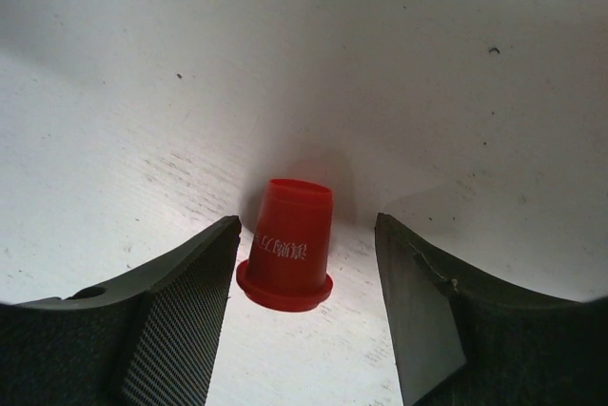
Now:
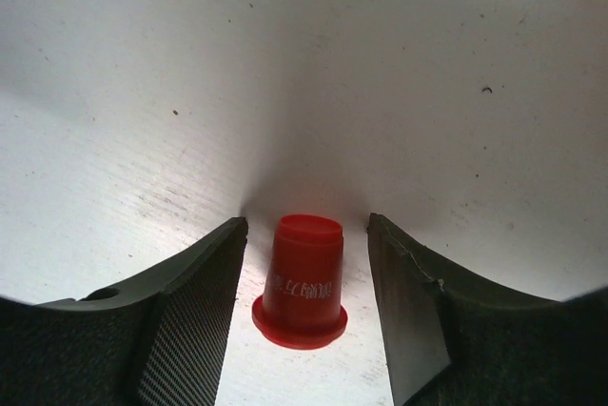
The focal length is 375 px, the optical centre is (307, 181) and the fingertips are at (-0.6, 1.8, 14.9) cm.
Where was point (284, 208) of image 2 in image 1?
[285, 176]
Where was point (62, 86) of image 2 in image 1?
[75, 50]
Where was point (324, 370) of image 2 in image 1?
[327, 347]
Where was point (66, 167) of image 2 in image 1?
[78, 130]
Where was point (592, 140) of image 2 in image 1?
out of view
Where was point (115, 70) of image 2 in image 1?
[123, 34]
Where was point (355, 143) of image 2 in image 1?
[355, 109]
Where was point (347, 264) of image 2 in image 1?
[348, 236]
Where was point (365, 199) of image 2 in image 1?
[365, 169]
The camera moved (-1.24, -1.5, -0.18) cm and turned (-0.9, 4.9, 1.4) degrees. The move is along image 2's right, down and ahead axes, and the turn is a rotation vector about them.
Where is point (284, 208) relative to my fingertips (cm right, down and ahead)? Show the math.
In image 1: (285, 176)
Lens distortion: small
Corrected for the turn = (285, 176) rotated by (0.9, -4.9, -1.4) degrees = (252, 171)
Disparity in y = 171 - 208 = -37 px
Pixels from centre = 171 - 181 = -10 px
Depth = (focal length * move down - pixels from centre * move ahead) / disparity = (375 * (-1.5) - (-10) * (-0.18)) / (-37) = (-562.5 - 1.8) / (-37) = -564.3 / (-37) = 15.3 cm
Right of the camera = (x - centre x) * depth / focal length = (284 - 307) * 15.3 / 375 = -0.9 cm
Down from the camera = (y - centre y) * depth / focal length = (208 - 181) * 15.3 / 375 = 1.1 cm
Offset = (right, down, depth) - fingertips = (-0.9, 1.1, 15.3) - (-0.6, 1.8, 14.9) = (-0.3, -0.7, 0.4) cm
Between the fingers? maybe
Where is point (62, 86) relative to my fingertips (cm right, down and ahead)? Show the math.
In image 1: (75, 50)
Lens distortion: small
Corrected for the turn = (75, 50) rotated by (0.9, -4.9, -1.4) degrees = (23, 42)
Disparity in y = 42 - 86 = -44 px
Pixels from centre = 42 - 181 = -139 px
Depth = (focal length * move down - pixels from centre * move ahead) / disparity = (375 * (-1.5) - (-139) * (-0.18)) / (-44) = (-562.5 - 25.02) / (-44) = -587.52 / (-44) = 13.4 cm
Right of the camera = (x - centre x) * depth / focal length = (62 - 307) * 13.4 / 375 = -8.8 cm
Down from the camera = (y - centre y) * depth / focal length = (86 - 181) * 13.4 / 375 = -3.4 cm
Offset = (right, down, depth) - fingertips = (-8.8, -3.4, 13.4) - (-0.6, 1.8, 14.9) = (-8.2, -5.2, -1.5) cm
Between the fingers? no
